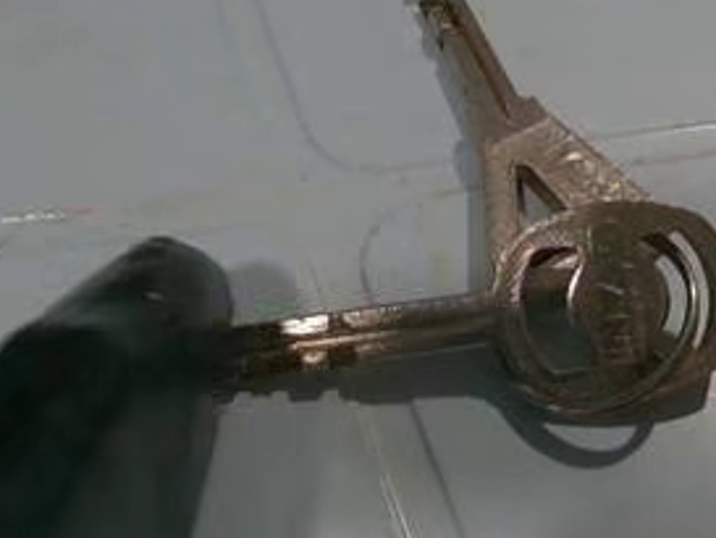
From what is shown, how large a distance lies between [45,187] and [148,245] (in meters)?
0.023

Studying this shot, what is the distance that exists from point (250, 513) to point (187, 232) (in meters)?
0.037

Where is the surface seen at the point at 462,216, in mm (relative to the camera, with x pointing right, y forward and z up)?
(12, 126, 6)

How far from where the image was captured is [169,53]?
0.483 feet

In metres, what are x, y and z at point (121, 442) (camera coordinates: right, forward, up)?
(-0.017, 0.078, -0.012)

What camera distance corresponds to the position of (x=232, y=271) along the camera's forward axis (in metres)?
0.124

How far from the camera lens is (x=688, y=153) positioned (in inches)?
5.09

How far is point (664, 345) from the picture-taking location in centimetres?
10.8

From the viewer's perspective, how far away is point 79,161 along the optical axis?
137mm

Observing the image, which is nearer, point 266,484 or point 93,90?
point 266,484

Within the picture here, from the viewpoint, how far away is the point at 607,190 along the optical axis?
0.404ft

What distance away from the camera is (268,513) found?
107 mm

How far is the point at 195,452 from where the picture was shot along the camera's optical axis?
0.336 ft

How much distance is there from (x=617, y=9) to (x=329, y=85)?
4.2 cm

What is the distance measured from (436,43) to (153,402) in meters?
0.075

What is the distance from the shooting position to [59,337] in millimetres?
81

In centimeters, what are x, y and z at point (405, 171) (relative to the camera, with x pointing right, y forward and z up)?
(0.6, 13.1, 1.2)

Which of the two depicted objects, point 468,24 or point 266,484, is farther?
point 468,24

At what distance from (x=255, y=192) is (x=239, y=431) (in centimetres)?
3.2

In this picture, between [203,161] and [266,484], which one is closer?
[266,484]
